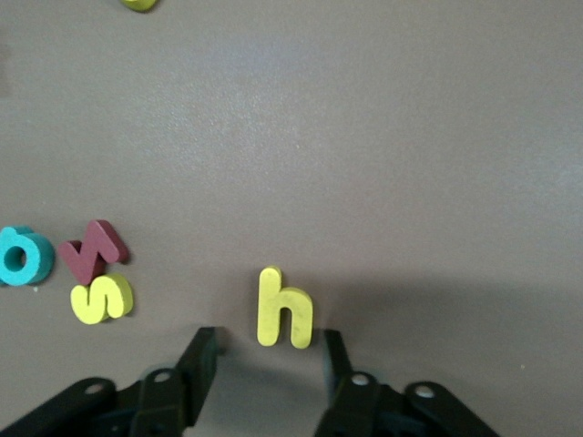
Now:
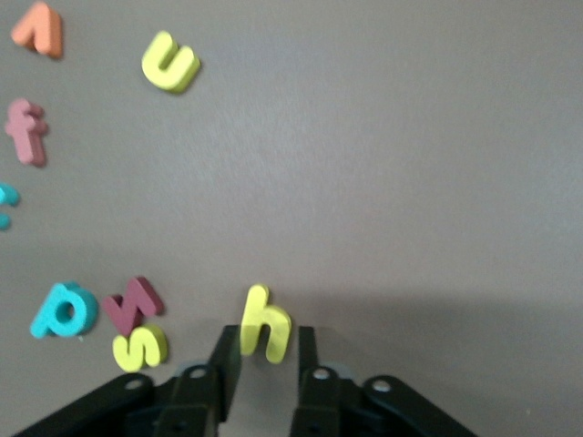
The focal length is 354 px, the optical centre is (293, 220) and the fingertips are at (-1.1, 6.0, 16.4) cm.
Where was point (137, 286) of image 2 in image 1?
[98, 230]
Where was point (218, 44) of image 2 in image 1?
out of view
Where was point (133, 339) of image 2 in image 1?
[94, 289]
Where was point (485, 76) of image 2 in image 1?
out of view
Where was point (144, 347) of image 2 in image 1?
[106, 298]
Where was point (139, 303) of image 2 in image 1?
[101, 249]
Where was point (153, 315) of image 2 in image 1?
[117, 262]
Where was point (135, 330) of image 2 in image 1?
[96, 280]
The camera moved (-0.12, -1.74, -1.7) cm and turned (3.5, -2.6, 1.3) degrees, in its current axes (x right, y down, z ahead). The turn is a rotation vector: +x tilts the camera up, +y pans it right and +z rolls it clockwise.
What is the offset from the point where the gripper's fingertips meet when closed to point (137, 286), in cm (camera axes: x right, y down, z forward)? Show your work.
Same point in image 1: (98, 230)
Lens distortion: small
With the camera's turn undone = (98, 230) rotated by (-3.5, 2.6, -1.3) degrees = (118, 255)
Disparity in y = 255 - 286 = -31 px
Pixels from centre = 255 - 220 = 35 px
Depth = (focal length · move down - pixels from centre · move ahead) / disparity = (354 · (-1.74) - 35 · (-1.7)) / (-31) = (-615.96 - (-59.5)) / (-31) = -556.46 / (-31) = 18.0 cm
Right of the camera = (x - centre x) · depth / focal length = (137 - 293) · 18.0 / 354 = -7.9 cm
Down from the camera = (y - centre y) · depth / focal length = (286 - 220) · 18.0 / 354 = 3.4 cm
From the fingertips = (right, down, depth) - fingertips = (-7.9, 3.4, 18.0) - (-1.1, 6.0, 16.4) = (-6.8, -2.6, 1.6) cm
Between the fingers? no
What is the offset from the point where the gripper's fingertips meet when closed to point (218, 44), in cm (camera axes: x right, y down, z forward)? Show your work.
Same point in image 1: out of view, so can't triangulate
Depth ≈ 18.2 cm
Right of the camera = (x - centre x) · depth / focal length = (218 - 293) · 18.2 / 354 = -3.9 cm
Down from the camera = (y - centre y) · depth / focal length = (44 - 220) · 18.2 / 354 = -9.0 cm
From the fingertips = (right, down, depth) - fingertips = (-3.9, -9.0, 18.2) - (-1.1, 6.0, 16.4) = (-2.8, -15.0, 1.8) cm
Between the fingers? no
